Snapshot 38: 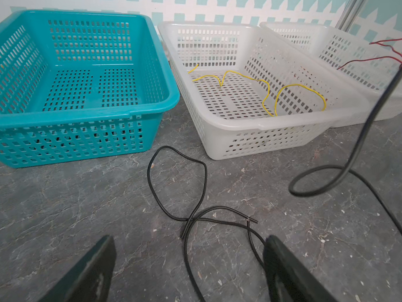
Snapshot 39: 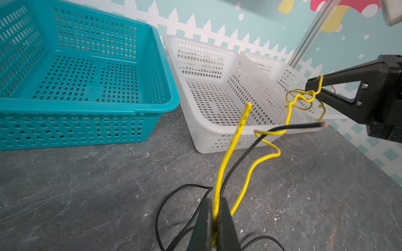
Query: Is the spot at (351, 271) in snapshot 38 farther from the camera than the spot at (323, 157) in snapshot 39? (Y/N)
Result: N
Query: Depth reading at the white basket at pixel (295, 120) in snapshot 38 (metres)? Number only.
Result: 0.235
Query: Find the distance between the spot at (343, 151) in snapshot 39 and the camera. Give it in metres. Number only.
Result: 0.498
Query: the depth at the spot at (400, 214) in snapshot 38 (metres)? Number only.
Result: 0.309
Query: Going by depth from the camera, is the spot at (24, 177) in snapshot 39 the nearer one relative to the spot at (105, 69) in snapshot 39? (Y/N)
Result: Y
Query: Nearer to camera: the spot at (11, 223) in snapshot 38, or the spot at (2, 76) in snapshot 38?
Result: spot at (11, 223) in snapshot 38
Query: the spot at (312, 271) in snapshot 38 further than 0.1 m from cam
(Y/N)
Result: Y
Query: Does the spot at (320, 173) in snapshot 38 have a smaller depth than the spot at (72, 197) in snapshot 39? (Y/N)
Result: N
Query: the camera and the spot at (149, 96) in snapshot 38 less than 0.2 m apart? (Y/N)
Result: N
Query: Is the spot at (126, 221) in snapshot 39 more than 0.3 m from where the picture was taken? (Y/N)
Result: N
